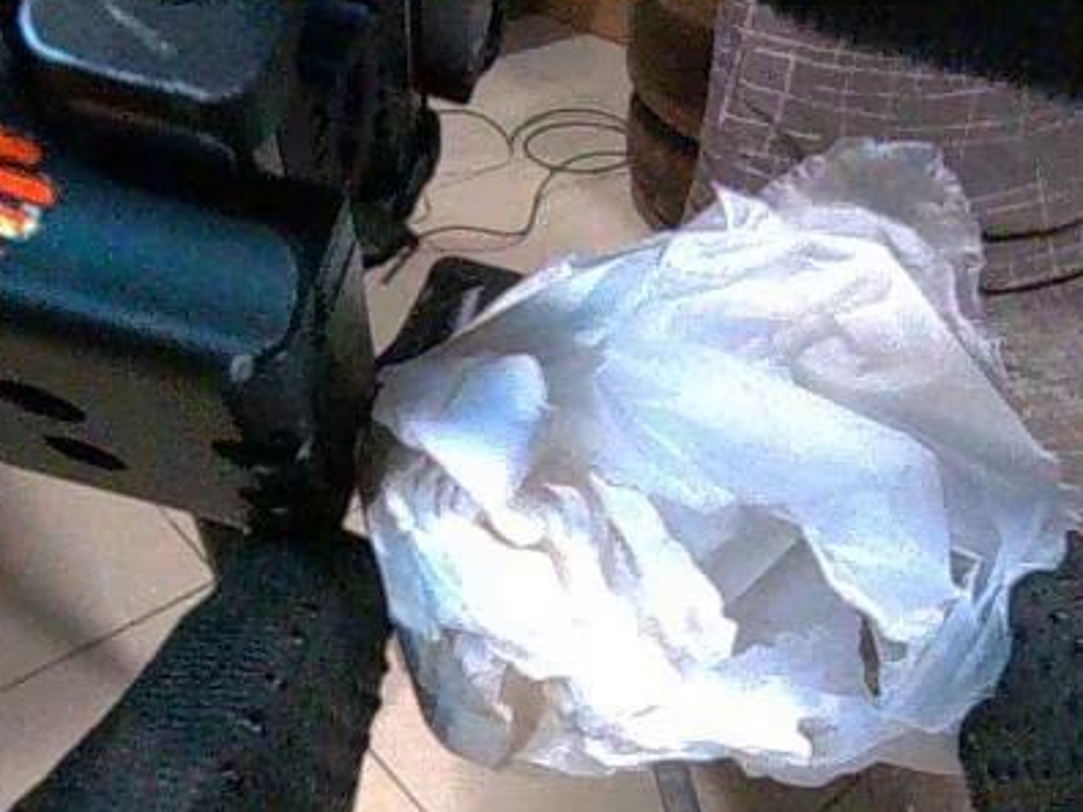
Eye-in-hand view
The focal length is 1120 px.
Can the hand, opened 3.1cm, get around the white plastic bag at (717, 498)?
(A) Yes (B) No
Answer: (B)
Along the viewing direction, how far away is the white plastic bag at (717, 498)?
(A) 5cm (B) 3cm (C) 1cm (D) 9cm
Answer: (D)
